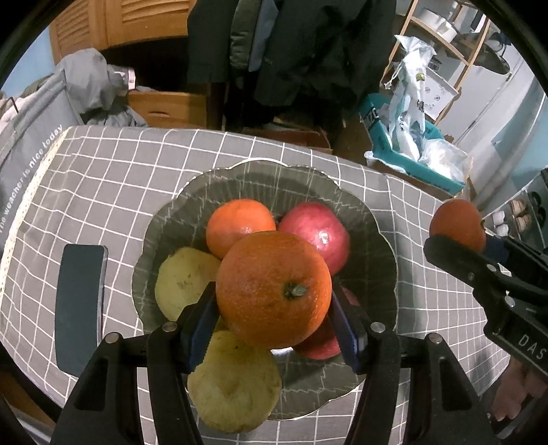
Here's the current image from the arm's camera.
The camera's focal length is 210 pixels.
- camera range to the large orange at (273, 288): 85 mm
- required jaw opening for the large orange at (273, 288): 55 mm
